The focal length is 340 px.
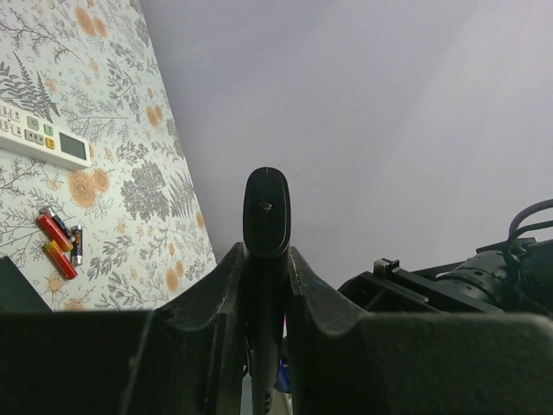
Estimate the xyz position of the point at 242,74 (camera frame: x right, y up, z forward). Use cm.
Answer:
(-6.1, 30.3, 75.5)

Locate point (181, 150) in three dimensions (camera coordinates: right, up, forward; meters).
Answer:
(-0.193, 0.133, 0.744)

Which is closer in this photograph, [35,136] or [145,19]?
[35,136]

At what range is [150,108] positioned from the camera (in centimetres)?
63.2

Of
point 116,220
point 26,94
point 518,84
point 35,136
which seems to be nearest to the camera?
point 35,136

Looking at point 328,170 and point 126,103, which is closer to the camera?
point 126,103

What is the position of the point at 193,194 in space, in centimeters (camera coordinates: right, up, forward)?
(-16.8, 3.5, 75.1)

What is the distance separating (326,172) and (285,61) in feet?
0.851

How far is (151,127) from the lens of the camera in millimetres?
616

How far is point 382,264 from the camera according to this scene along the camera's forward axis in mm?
230

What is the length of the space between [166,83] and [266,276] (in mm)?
775

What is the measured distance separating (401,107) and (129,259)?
0.619 metres

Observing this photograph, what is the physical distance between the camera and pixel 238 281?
3.93 inches

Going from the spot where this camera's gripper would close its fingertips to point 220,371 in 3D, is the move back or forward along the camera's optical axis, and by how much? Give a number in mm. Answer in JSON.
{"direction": "back", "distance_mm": 93}

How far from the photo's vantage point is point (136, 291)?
44.4 cm

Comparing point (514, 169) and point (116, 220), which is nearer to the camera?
point (116, 220)

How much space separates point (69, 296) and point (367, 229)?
61.8 centimetres

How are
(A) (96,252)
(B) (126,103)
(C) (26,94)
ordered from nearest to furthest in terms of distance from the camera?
(C) (26,94)
(A) (96,252)
(B) (126,103)

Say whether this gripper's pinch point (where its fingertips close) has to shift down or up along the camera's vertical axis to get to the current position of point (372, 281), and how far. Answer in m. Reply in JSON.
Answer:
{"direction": "down", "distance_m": 0.029}

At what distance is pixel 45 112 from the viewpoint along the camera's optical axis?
14.17 inches

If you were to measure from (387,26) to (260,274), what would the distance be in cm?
77.1

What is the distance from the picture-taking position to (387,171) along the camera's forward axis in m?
0.754

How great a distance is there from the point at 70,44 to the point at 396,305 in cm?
48.6

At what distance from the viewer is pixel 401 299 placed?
0.211 meters

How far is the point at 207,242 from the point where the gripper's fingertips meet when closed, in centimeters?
62.9

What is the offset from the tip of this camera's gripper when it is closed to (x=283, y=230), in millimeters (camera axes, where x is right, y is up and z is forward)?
(6, 12, -49)

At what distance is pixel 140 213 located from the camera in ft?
1.657
